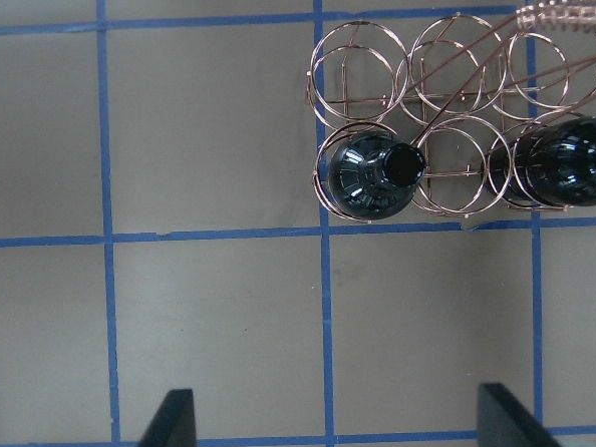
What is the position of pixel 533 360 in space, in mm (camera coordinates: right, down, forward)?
(267, 155, 523)

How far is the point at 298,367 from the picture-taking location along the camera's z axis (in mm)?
527

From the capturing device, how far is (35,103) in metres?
0.522

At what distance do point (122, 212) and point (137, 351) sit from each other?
0.158m

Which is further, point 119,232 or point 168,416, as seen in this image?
point 119,232

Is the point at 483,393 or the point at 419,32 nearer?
the point at 483,393

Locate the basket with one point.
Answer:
(426,115)

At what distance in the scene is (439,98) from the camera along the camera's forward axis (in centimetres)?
51.5

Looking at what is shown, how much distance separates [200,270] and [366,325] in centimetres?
19.8

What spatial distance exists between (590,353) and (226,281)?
0.421 metres

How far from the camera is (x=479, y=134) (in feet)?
1.689

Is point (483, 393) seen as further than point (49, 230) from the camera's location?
No

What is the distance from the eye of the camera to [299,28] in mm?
515

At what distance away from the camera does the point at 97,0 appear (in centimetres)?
51.7

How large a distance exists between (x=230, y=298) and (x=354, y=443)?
0.716ft

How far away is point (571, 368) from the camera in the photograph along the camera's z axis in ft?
1.713

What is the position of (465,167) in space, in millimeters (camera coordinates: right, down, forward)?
(187, -62, 516)

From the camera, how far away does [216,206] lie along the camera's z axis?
52.3 centimetres
